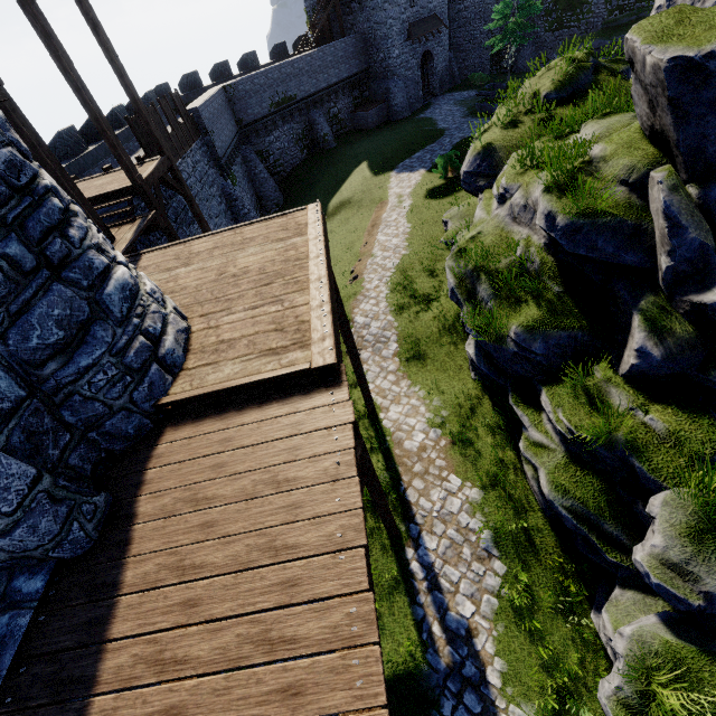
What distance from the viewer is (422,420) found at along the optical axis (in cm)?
1022

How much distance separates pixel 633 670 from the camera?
4.78 meters

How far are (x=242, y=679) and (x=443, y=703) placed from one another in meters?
5.95

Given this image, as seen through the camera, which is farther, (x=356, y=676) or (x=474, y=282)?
(x=474, y=282)

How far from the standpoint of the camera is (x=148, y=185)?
11.1 meters

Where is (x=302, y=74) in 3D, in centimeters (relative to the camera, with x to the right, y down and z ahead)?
(-453, -2321, 2930)

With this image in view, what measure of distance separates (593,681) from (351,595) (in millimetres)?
6390

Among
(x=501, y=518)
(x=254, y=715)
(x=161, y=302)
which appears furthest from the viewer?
(x=501, y=518)

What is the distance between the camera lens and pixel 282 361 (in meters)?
4.51

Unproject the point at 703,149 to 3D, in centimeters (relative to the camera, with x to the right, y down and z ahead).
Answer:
(547, -331, 568)

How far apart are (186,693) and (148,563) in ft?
3.64

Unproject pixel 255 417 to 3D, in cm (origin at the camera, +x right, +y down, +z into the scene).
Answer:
(-119, 70, 416)

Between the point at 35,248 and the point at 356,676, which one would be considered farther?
the point at 35,248

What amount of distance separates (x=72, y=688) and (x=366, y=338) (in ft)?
38.0

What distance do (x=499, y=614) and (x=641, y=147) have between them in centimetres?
945

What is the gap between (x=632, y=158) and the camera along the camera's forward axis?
22.0 feet

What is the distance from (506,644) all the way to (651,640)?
2626 mm

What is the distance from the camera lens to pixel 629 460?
591cm

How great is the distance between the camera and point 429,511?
840 cm

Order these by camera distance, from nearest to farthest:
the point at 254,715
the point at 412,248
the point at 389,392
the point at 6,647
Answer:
the point at 254,715, the point at 6,647, the point at 389,392, the point at 412,248

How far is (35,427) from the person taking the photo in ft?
11.4

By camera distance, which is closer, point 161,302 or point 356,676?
point 356,676

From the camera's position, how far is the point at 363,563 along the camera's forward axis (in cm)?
284
